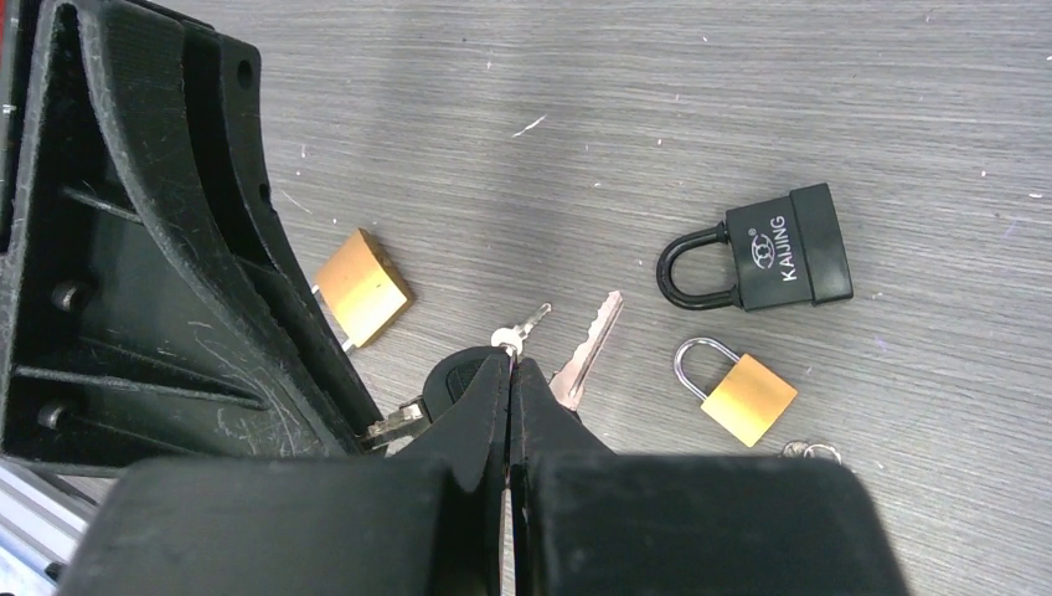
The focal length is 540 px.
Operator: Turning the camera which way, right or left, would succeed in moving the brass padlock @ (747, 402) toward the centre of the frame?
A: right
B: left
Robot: A
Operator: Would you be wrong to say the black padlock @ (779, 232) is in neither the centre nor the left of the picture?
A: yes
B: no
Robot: B
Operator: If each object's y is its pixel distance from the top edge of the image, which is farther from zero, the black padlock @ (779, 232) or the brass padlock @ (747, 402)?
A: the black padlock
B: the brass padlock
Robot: B
